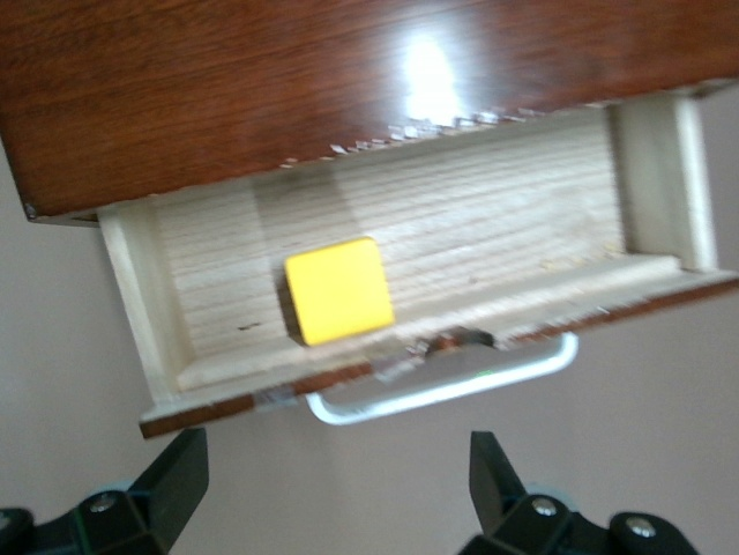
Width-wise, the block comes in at 5 cm.
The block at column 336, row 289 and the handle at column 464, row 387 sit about 11 cm from each other.
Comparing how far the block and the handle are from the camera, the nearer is the block.
